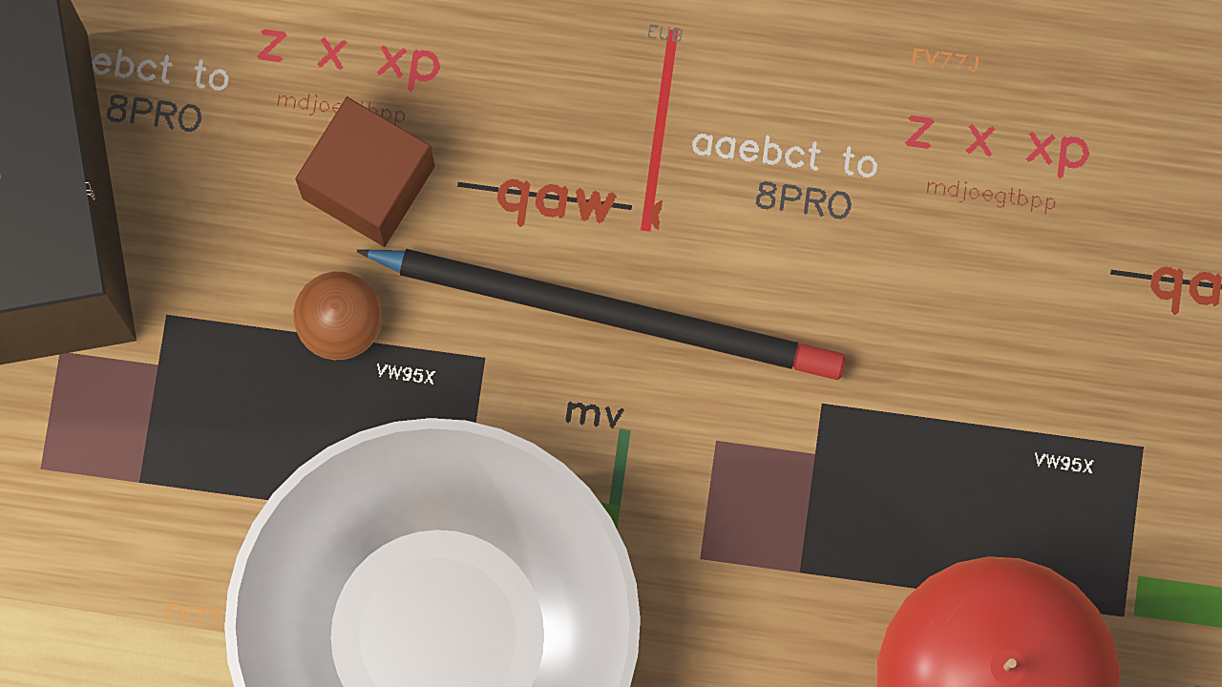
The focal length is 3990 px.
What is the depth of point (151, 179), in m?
1.192
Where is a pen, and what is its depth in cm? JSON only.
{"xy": [612, 312], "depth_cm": 117.6}
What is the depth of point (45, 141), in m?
1.119
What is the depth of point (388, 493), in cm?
116.1
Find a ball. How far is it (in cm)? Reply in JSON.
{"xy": [337, 315], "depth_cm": 115.8}
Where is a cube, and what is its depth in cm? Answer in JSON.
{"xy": [366, 171], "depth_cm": 116.3}
